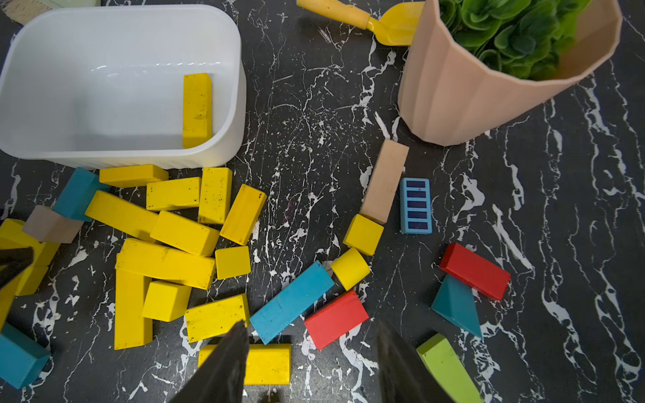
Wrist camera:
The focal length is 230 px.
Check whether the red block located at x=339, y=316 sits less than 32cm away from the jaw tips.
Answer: yes
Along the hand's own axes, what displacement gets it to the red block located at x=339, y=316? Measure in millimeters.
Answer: right by 25mm / down by 109mm / forward by 95mm
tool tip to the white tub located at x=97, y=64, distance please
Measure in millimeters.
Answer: about 400mm
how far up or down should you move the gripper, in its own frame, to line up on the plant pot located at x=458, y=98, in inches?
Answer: up by 3.0in
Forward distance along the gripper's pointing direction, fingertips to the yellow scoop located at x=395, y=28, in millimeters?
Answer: about 306mm
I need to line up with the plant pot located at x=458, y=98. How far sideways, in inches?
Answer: right by 4.7in
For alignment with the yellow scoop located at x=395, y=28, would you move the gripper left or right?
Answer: right
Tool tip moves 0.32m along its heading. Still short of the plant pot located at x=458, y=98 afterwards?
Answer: no
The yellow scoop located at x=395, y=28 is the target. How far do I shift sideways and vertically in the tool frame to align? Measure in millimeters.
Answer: right by 107mm / up by 149mm
